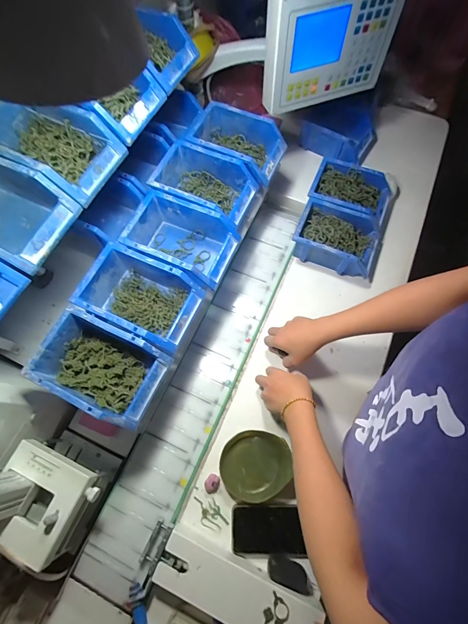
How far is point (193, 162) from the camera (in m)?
0.560
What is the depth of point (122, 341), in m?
0.439
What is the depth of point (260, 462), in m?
0.542
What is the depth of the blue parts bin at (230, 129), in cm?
63.3
